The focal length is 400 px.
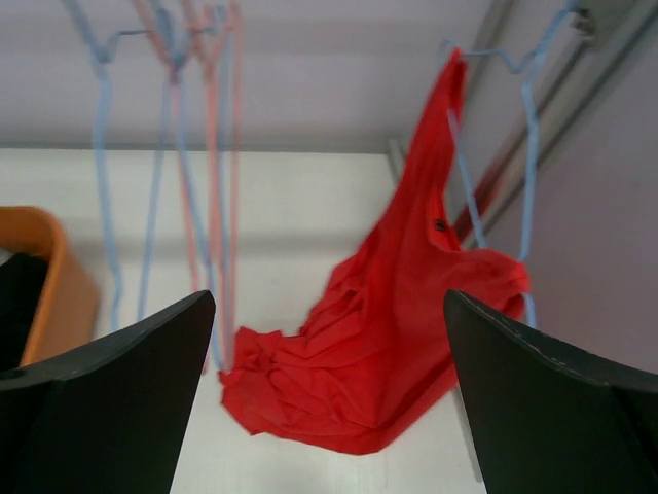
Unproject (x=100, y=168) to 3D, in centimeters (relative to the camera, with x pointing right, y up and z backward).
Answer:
(-42.3, 15.5, -73.3)

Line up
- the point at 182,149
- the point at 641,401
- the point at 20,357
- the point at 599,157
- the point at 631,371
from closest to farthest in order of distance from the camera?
the point at 641,401, the point at 631,371, the point at 599,157, the point at 20,357, the point at 182,149

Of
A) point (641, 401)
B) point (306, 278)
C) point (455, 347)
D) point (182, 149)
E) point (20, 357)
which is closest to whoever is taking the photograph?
point (641, 401)

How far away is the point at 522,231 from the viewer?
519 mm

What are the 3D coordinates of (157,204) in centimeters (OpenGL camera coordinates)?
(-31.1, 8.7, -72.0)

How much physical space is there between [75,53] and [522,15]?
67.7 centimetres

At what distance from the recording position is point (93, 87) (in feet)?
2.22

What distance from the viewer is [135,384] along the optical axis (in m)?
0.09

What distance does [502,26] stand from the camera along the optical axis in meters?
0.61

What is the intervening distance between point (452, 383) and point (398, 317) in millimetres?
149

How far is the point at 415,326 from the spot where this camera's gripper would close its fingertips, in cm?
35.7

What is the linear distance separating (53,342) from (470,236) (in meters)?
0.52

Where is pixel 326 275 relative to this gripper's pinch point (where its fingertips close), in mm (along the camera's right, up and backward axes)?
(-5, -21, -530)

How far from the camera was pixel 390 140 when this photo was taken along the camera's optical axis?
0.81 metres

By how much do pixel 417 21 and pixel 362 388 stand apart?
0.56 m

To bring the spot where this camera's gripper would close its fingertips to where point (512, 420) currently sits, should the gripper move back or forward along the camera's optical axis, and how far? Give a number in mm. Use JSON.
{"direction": "back", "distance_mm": 55}

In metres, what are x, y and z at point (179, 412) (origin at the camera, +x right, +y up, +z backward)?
(-0.045, -0.047, -0.118)

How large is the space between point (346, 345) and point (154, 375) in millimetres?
497

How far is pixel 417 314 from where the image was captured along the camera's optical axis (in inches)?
19.14

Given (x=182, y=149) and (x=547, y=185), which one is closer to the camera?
(x=547, y=185)

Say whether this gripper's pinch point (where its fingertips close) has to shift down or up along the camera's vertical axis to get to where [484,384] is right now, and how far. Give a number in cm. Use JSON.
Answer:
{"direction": "down", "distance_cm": 1.9}

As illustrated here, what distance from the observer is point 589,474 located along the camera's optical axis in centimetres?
6.9

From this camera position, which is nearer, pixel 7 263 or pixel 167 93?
pixel 7 263

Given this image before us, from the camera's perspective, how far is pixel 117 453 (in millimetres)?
85

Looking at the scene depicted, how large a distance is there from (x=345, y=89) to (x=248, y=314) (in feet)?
1.40

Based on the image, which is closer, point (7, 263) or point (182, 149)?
point (7, 263)

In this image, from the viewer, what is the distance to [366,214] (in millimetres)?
749
